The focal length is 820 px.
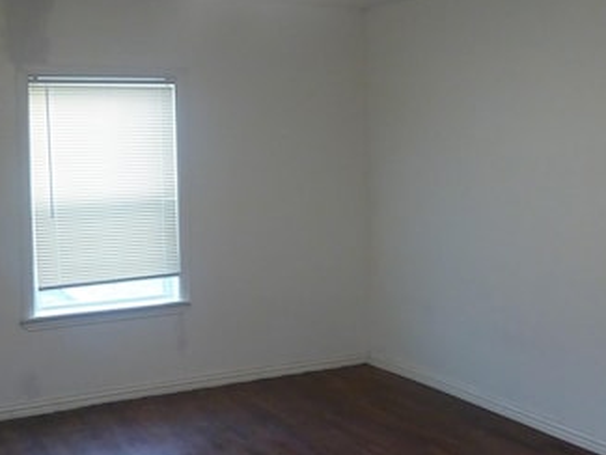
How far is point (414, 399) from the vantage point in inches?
196

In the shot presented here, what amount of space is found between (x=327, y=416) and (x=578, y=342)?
1423 mm

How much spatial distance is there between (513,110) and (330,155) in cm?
143

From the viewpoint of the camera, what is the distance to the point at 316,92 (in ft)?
17.9

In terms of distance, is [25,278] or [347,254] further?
[347,254]

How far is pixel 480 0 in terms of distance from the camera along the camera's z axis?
4.63 metres

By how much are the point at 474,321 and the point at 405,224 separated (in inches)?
33.1

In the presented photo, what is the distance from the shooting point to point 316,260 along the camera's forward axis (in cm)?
554

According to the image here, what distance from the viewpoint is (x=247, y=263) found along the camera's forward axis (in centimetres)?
529

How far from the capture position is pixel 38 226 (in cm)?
464

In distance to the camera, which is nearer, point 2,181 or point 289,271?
point 2,181

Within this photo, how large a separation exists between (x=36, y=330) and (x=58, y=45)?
5.36 feet

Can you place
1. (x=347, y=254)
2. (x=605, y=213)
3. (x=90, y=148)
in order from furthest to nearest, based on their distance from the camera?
(x=347, y=254) > (x=90, y=148) > (x=605, y=213)

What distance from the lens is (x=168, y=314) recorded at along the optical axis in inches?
199

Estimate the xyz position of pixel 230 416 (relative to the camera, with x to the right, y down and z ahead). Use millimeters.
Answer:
(-416, 1074, 4657)

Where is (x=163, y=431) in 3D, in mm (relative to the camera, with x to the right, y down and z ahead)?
(-758, 1102, 4416)

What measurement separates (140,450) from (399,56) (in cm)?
290

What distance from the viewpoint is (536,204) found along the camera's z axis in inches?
173

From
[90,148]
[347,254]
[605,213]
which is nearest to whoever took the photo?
[605,213]

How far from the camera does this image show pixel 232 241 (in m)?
5.22

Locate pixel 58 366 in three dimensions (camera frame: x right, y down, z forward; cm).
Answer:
(-143, 81, 474)

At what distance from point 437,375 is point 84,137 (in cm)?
261

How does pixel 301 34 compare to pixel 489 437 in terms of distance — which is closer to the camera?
pixel 489 437
